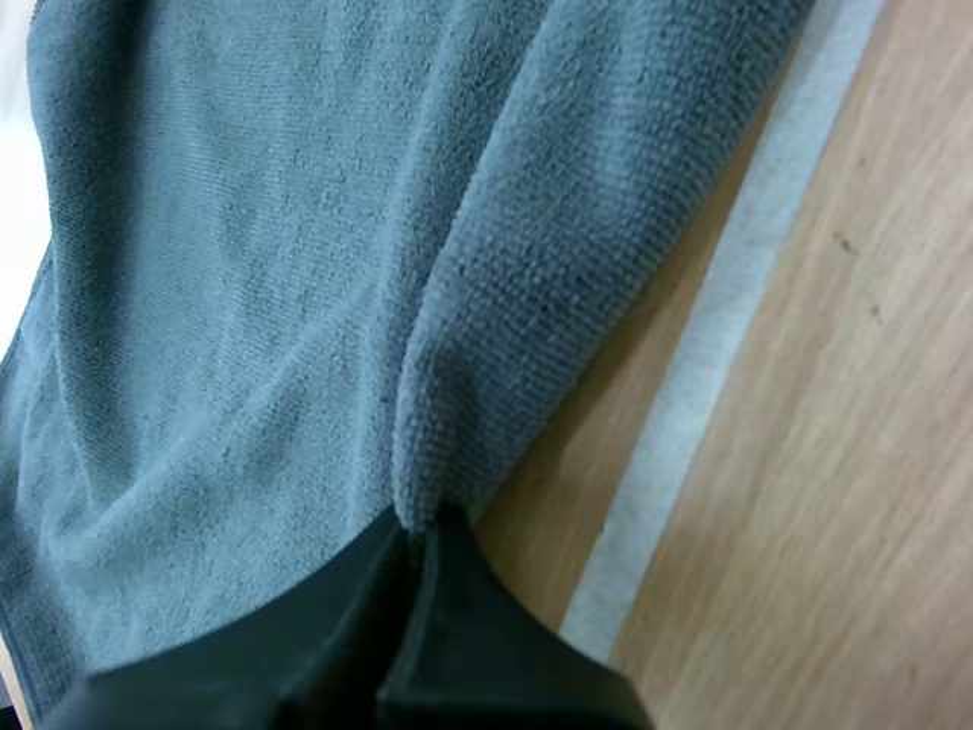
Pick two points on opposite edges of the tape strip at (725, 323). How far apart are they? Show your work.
Real size ≈ 1.1 cm
Opposite edges: (691, 310), (746, 332)
Size in pixels = sqrt((746 - 691)^2 + (332 - 310)^2) = 59 px
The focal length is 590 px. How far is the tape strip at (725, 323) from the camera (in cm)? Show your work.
Distance from the camera = focal length * real size / size in pixels = 590 * 1.1 / 59 = 11.0 cm
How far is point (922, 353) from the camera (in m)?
0.095
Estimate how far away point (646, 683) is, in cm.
11.4
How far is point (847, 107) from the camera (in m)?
0.106
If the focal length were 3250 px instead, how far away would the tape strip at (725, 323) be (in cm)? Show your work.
Distance from the camera = focal length * real size / size in pixels = 3250 * 1.1 / 59 = 60.6 cm
